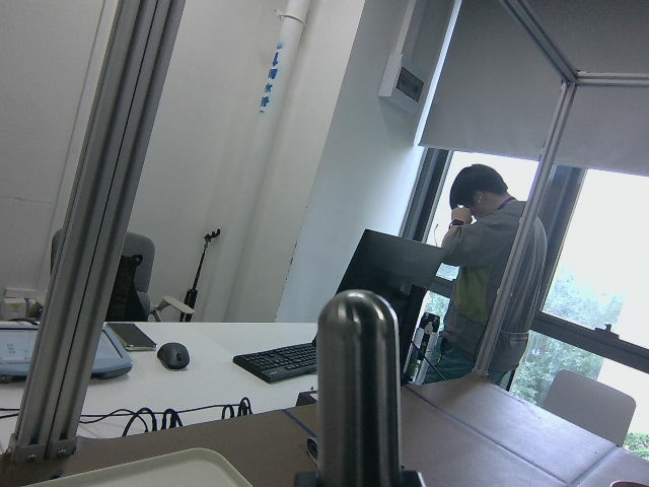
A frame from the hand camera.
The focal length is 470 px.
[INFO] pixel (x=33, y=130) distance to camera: 2.16 m
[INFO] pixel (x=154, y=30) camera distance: 0.53 m
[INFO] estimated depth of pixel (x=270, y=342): 1.53 m
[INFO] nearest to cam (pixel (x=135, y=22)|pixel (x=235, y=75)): pixel (x=135, y=22)
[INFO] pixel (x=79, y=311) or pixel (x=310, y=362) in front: pixel (x=79, y=311)
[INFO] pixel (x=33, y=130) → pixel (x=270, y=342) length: 1.56 m
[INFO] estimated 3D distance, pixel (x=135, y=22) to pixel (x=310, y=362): 1.07 m
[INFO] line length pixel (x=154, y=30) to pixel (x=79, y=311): 0.33 m
